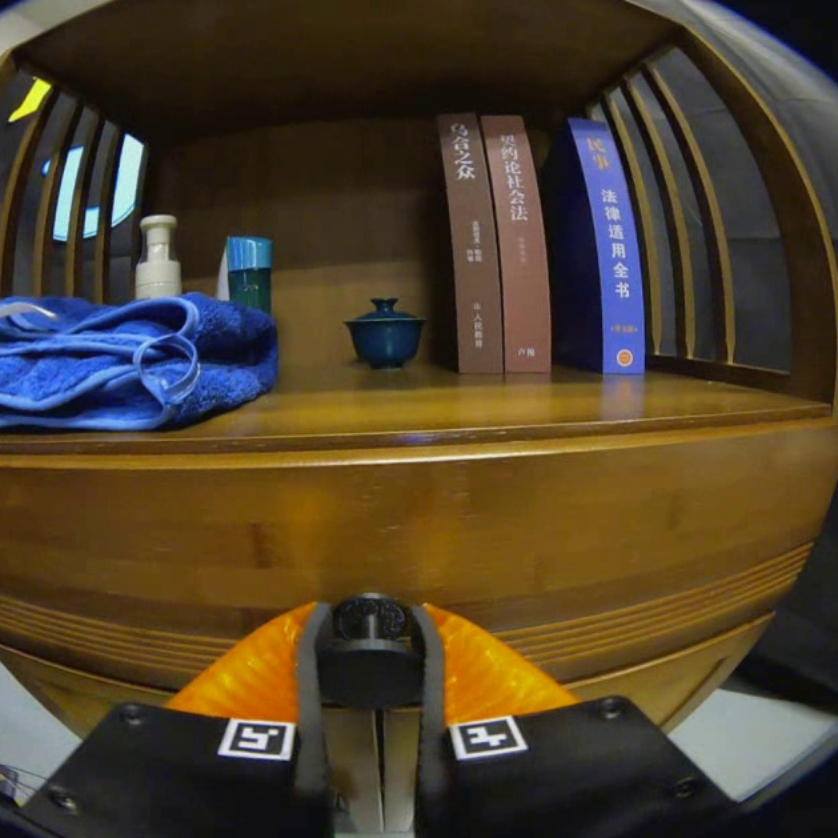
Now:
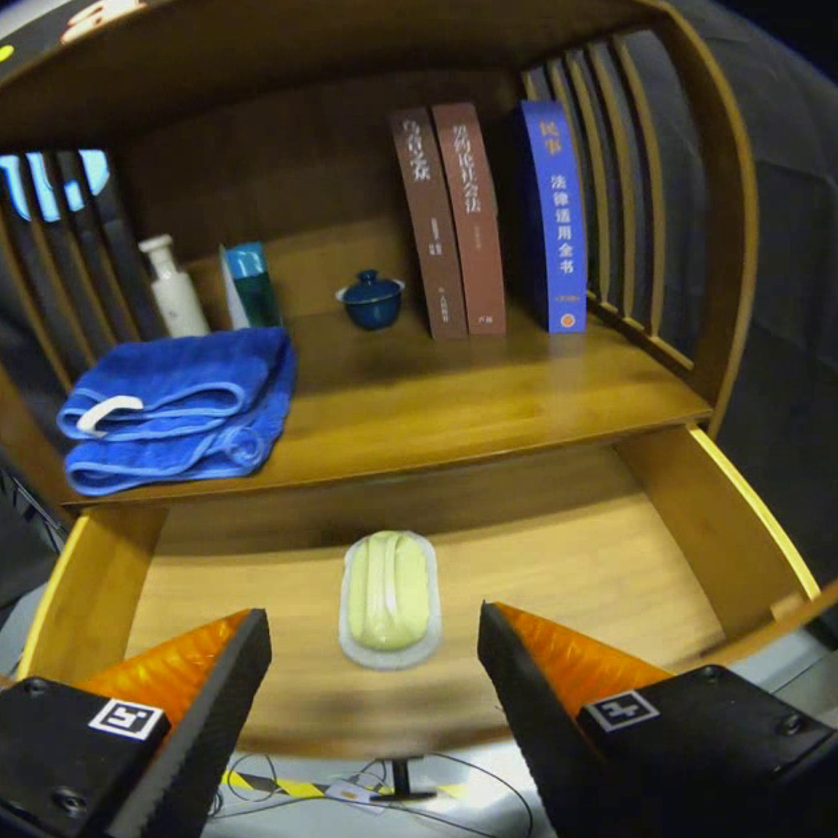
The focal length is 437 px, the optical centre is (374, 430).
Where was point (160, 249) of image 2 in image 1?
[159, 228]
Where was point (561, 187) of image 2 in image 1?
[612, 202]
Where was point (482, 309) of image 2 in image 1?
[524, 339]
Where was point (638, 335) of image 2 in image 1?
[709, 366]
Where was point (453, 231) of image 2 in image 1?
[496, 239]
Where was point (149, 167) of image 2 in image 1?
[181, 172]
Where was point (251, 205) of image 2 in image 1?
[271, 227]
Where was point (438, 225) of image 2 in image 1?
[480, 230]
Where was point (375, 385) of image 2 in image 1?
[383, 388]
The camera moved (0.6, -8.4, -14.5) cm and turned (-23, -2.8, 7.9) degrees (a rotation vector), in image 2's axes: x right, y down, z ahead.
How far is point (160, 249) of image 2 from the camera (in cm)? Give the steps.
Match in image 1: (159, 228)
Lens distortion: too large to triangulate
Depth ≈ 37.7 cm
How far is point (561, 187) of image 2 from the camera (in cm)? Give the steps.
Match in image 1: (612, 202)
Lens distortion: too large to triangulate
Depth ≈ 29.8 cm
